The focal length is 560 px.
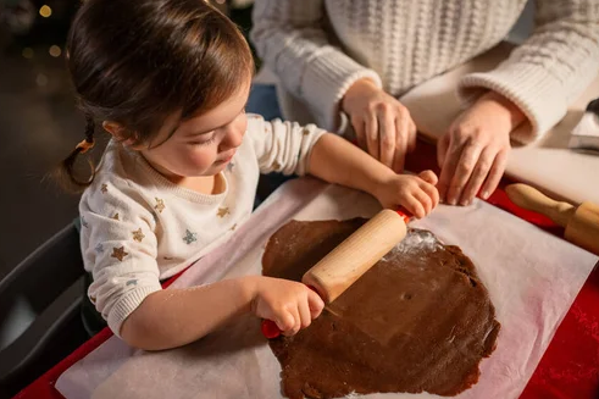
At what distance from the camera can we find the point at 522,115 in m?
0.89

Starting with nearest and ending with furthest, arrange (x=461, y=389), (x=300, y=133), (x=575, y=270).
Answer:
(x=461, y=389) → (x=575, y=270) → (x=300, y=133)

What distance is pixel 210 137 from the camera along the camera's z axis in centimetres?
66

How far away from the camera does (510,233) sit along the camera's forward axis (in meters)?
0.77

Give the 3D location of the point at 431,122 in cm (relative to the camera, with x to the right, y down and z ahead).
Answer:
(22, -13, 96)

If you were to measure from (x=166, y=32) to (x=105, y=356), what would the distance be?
0.38m

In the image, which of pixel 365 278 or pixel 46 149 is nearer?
pixel 365 278

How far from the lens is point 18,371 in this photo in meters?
0.78

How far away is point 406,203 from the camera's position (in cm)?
78

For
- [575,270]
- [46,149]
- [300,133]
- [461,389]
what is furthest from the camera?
[46,149]

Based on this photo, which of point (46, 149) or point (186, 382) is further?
point (46, 149)

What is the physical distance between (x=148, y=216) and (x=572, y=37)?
2.50 feet

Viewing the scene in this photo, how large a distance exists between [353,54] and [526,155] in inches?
14.5

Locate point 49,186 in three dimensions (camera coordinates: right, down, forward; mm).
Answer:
(-827, -44, 1879)

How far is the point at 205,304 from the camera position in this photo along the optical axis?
644 mm

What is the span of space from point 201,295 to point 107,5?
0.33 m

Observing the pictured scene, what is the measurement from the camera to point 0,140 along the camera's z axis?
2.08 metres

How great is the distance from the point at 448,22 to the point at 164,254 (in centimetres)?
62

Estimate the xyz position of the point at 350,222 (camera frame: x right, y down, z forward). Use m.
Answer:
(0.07, 0.03, 0.81)

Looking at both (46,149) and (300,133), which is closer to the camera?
(300,133)

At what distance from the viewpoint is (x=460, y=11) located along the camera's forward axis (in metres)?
0.96

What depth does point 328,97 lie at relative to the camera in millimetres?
958

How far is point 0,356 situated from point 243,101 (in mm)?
1140
